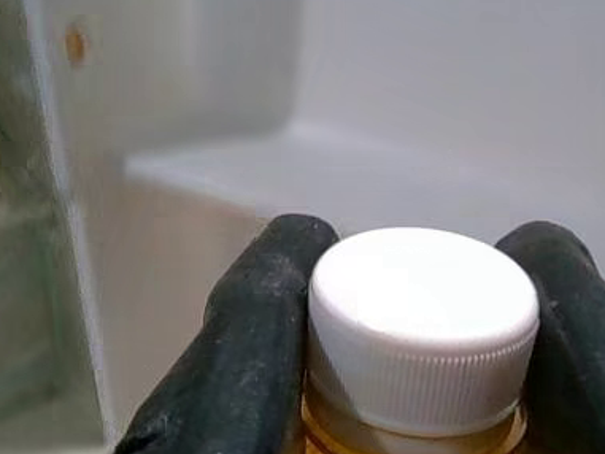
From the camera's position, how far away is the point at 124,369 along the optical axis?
1.285 ft

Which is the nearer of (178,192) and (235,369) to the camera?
(235,369)

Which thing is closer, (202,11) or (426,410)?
(426,410)

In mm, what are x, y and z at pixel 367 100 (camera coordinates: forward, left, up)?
(310, -32, 62)

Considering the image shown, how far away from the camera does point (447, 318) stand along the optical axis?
0.225 ft

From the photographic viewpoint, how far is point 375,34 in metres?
0.293

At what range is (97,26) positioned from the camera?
28.7 centimetres

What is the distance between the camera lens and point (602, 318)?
0.222 feet

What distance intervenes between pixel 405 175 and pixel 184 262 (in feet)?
0.472

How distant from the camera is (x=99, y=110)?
30.2 cm

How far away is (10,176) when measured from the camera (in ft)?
1.812

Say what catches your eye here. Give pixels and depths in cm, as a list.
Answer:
- white cap (424,326): 6.7 cm

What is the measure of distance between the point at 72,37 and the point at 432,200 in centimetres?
17.1

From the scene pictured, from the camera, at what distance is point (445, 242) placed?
0.085 m

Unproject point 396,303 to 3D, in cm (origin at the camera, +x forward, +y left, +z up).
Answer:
(7.1, -1.1, -0.9)

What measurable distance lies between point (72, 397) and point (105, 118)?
45.0 centimetres

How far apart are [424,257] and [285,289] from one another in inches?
0.73
